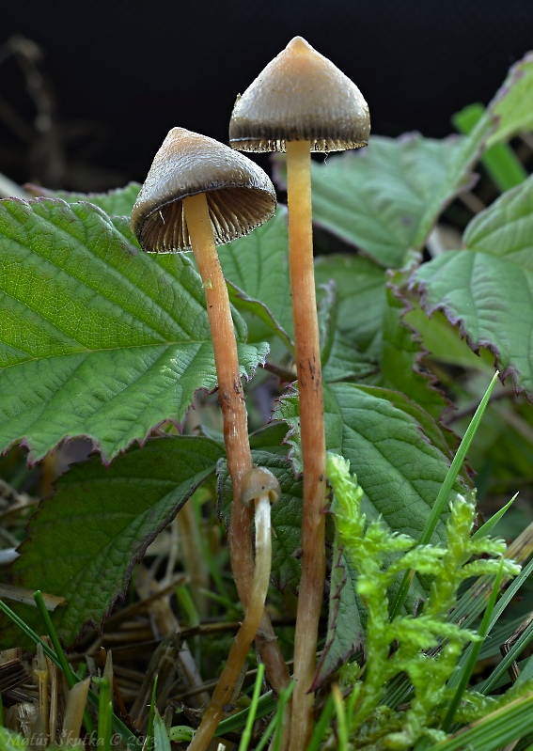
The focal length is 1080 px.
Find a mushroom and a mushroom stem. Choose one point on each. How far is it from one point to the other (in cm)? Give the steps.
Mushroom: pixel (303, 127), depth ≈ 11.6 cm
Mushroom stem: pixel (309, 437), depth ≈ 12.3 cm
Offset across the image ≈ 3.4 cm
Depth offset = 12.3 − 11.6 = 0.7 cm
Straight-line distance = √(offset across the image² + depth offset²) = √(3.4² + 0.7²) = 3.5 cm
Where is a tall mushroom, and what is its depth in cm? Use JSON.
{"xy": [202, 222], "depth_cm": 12.8}
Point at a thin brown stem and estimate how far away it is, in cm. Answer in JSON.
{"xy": [232, 423], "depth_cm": 12.7}
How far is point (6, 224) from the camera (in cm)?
13.7
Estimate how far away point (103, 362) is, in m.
0.140
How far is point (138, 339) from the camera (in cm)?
14.3
